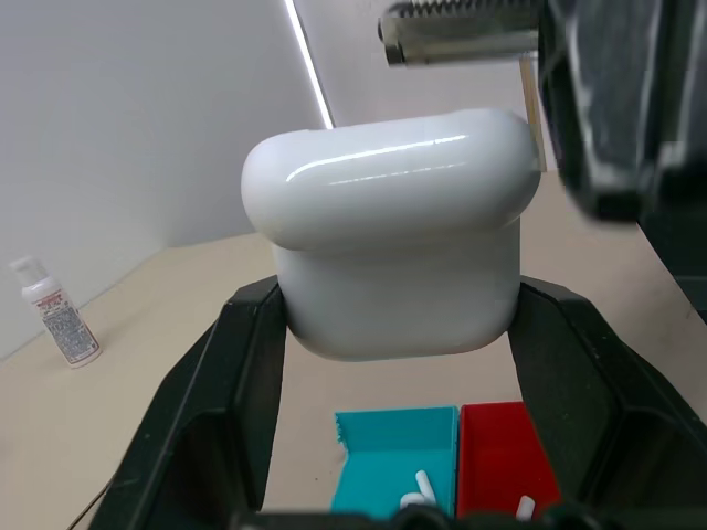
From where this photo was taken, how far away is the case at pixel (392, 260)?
80 mm

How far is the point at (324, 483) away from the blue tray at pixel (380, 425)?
45 mm

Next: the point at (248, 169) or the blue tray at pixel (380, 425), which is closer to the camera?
The point at (248, 169)

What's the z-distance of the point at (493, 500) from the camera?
201 mm

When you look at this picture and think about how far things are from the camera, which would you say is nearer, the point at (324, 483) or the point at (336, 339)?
The point at (336, 339)

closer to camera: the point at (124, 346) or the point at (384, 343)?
The point at (384, 343)

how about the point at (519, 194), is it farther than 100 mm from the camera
No

